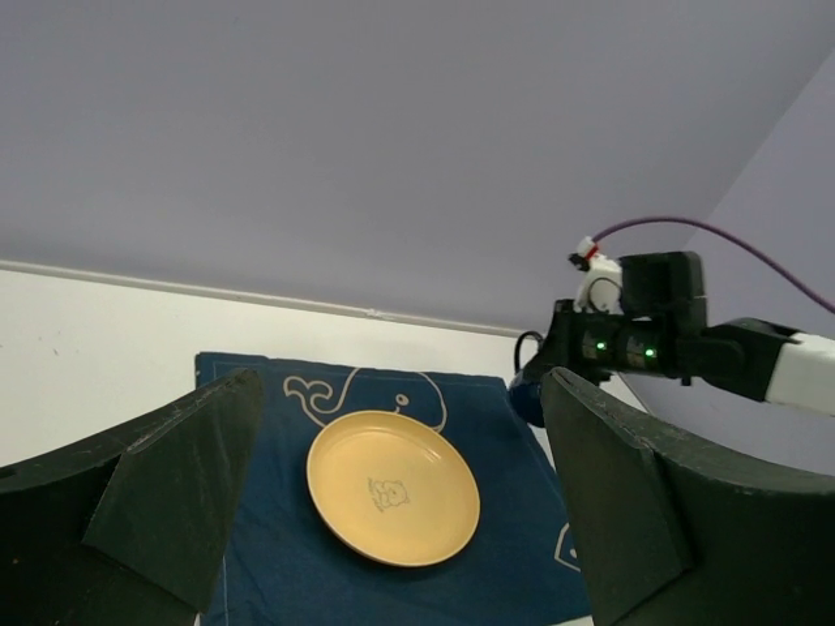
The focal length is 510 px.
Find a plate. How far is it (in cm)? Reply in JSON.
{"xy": [395, 492], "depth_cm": 56.8}
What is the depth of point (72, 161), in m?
0.591
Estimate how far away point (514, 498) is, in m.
0.634
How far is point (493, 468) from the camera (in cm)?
66.2
